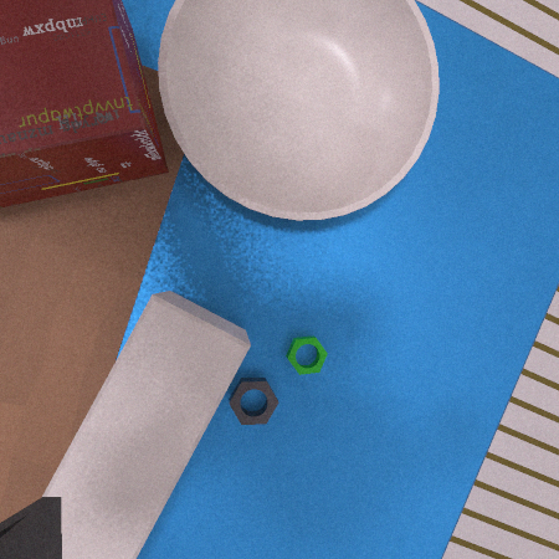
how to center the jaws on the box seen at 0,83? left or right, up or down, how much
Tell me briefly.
101 mm left and 103 mm up, then it's aligned.
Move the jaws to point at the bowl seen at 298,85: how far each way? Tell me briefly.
Translate 13 mm left and 129 mm up.
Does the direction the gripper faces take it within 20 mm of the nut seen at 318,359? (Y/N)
Y
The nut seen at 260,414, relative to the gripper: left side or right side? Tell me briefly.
That's left.
